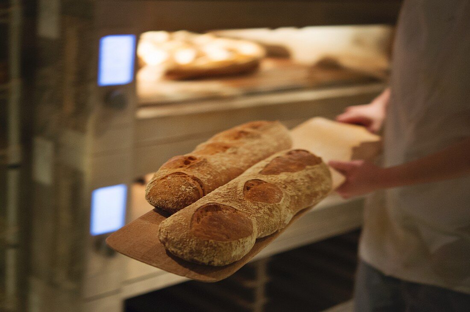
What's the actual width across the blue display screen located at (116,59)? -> 0.10 m
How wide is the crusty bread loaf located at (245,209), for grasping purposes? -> 0.12 m
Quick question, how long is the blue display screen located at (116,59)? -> 0.14 m
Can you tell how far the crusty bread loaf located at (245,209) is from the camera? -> 1.41 m
